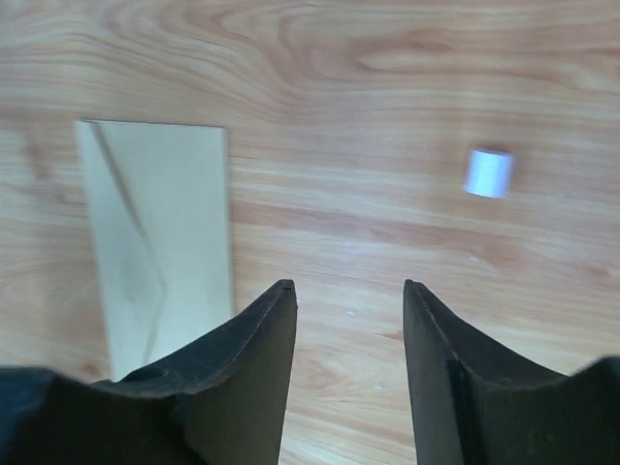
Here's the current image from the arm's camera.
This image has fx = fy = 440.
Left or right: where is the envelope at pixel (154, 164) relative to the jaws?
left
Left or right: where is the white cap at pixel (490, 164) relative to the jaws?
right
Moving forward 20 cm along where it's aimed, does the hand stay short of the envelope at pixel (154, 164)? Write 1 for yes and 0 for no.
0
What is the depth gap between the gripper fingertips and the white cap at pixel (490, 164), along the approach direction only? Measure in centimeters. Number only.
8.4
